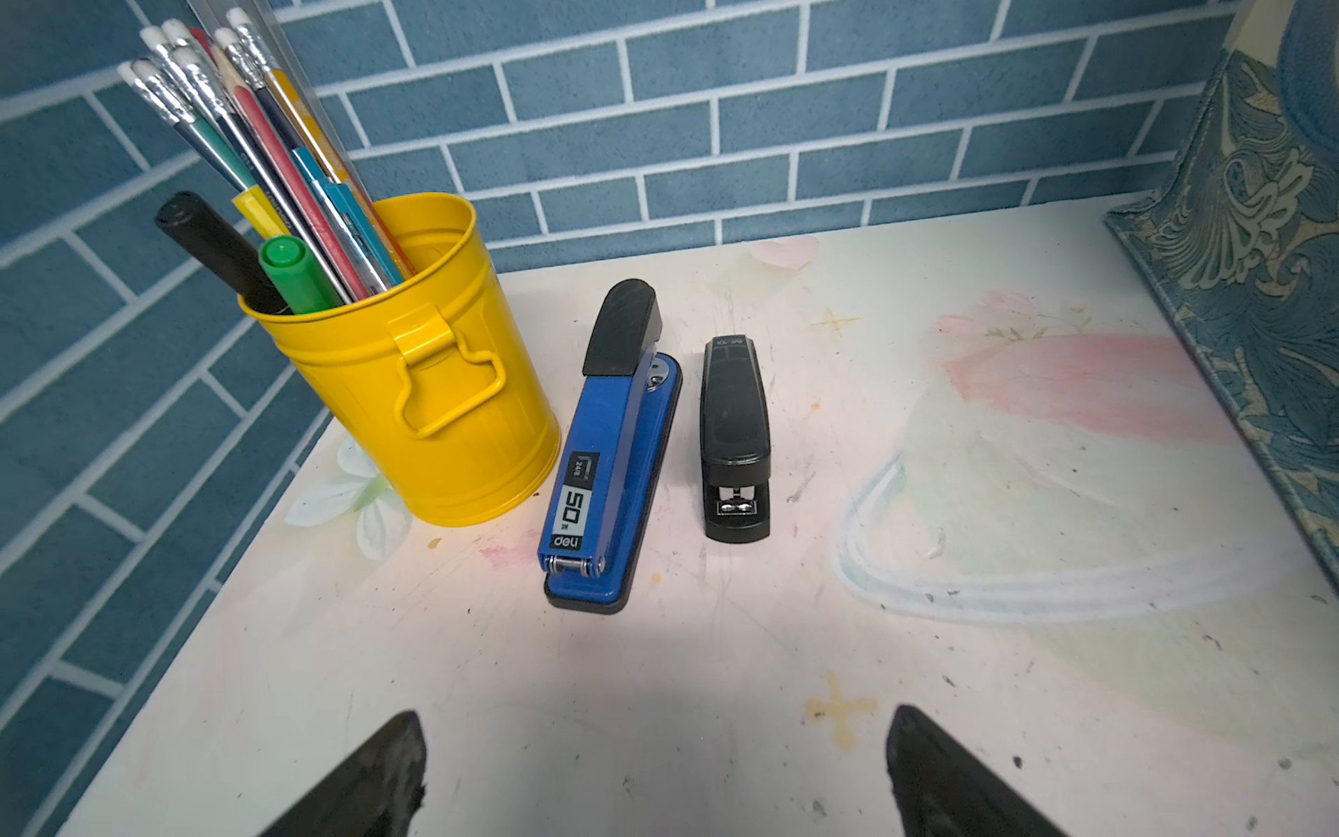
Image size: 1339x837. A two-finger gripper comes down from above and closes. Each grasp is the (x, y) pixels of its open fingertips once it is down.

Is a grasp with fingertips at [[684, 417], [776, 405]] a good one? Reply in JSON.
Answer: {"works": true}

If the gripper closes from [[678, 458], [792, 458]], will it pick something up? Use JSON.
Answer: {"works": true}

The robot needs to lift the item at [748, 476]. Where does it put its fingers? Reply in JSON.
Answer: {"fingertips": [[682, 437], [785, 434]]}

